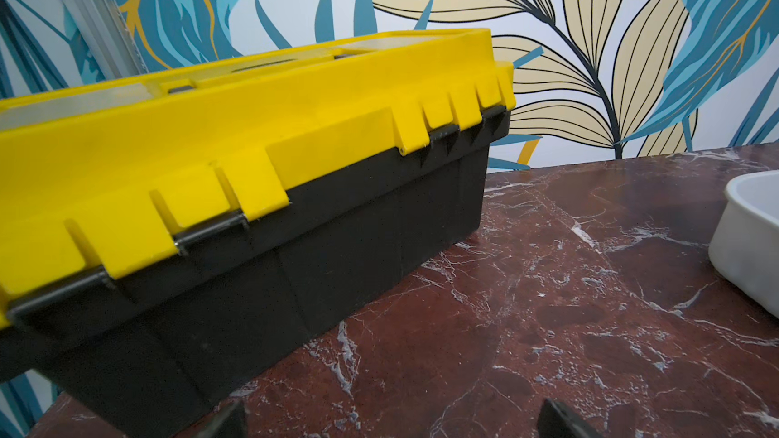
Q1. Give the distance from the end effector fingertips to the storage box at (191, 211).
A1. The storage box at (191, 211) lies roughly 11.6 centimeters from the fingertips.

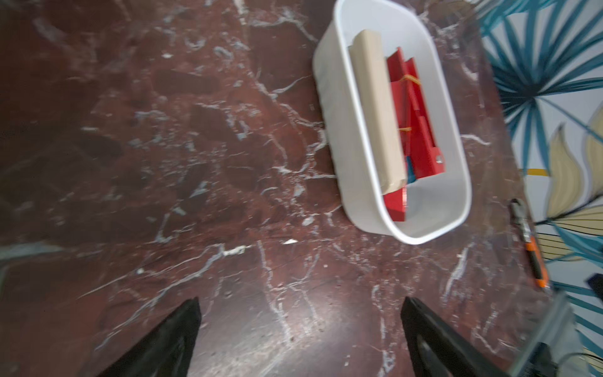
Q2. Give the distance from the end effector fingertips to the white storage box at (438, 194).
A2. The white storage box at (438, 194) lies roughly 26.4 centimeters from the fingertips.

